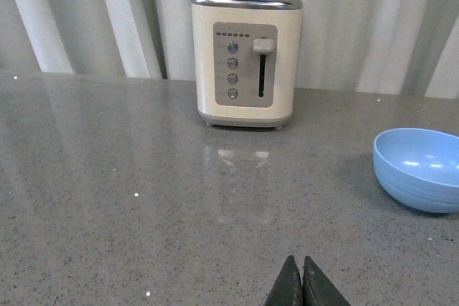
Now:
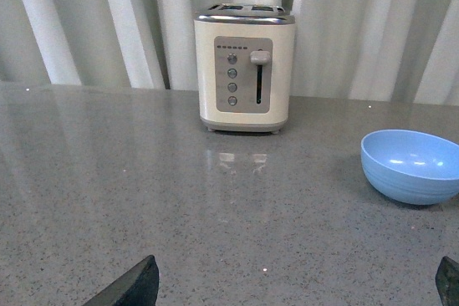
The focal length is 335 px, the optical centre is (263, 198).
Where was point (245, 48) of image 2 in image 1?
[247, 35]
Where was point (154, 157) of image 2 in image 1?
[147, 154]
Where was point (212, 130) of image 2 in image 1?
[211, 125]
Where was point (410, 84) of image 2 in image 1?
[421, 77]
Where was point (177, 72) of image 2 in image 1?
[175, 60]
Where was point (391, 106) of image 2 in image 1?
[401, 100]
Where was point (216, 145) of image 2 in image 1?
[214, 142]
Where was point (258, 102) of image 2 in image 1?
[261, 95]
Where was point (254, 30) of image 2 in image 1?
[257, 16]
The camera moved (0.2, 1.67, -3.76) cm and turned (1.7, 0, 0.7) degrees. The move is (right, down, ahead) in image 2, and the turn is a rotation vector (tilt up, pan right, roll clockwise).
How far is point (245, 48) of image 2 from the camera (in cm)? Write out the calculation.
In image 1: (247, 35)
Lens distortion: small
Without the rotation = (247, 35) rotated by (-1.7, 0, -0.7) degrees = (245, 47)
Parallax in y = 47 − 48 = -1 px, too small to triangulate
Depth by eye ≈ 48.9 cm
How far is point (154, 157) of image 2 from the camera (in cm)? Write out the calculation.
In image 1: (147, 154)
Lens distortion: small
Without the rotation = (147, 154) rotated by (-1.7, 0, -0.7) degrees = (147, 165)
Parallax in y = 165 − 157 = 8 px, too small to triangulate
Depth by eye ≈ 50.5 cm
